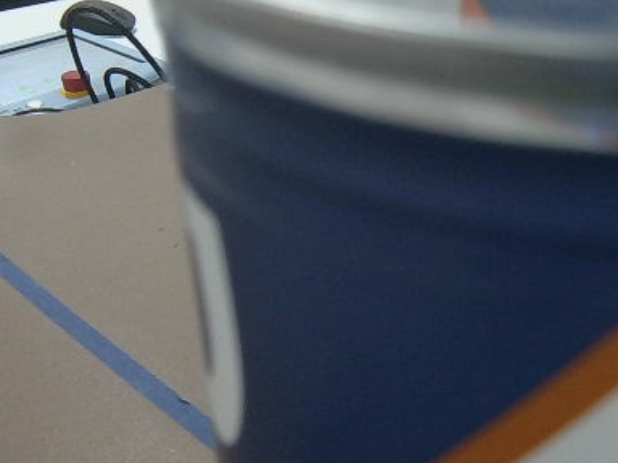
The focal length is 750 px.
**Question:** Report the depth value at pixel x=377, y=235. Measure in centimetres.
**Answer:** About 9.0 centimeters

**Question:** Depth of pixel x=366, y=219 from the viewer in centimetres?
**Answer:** About 9.1 centimeters

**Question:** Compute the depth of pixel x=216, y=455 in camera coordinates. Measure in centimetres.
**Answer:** About 28.5 centimeters

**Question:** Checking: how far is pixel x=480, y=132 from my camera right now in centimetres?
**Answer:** About 8.6 centimeters

